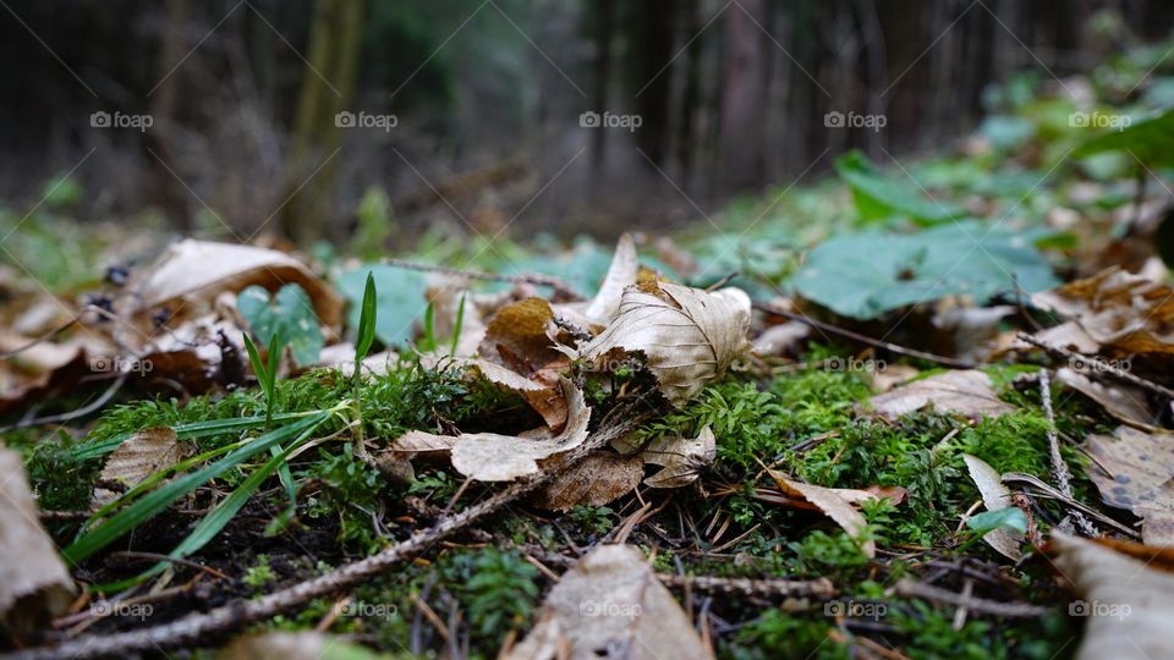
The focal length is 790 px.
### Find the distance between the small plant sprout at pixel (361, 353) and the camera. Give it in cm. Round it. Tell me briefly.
The camera sees the small plant sprout at pixel (361, 353) at a depth of 23 cm.

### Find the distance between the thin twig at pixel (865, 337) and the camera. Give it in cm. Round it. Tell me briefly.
The camera sees the thin twig at pixel (865, 337) at a depth of 33 cm.

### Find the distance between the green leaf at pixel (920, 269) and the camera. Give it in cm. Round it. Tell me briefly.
The camera sees the green leaf at pixel (920, 269) at a depth of 38 cm.

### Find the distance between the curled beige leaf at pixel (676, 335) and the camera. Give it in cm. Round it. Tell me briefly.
The camera sees the curled beige leaf at pixel (676, 335) at a depth of 24 cm.

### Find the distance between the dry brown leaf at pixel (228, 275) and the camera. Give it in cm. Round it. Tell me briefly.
The camera sees the dry brown leaf at pixel (228, 275) at a depth of 36 cm.

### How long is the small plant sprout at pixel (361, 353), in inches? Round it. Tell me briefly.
End to end, the small plant sprout at pixel (361, 353) spans about 2 in.

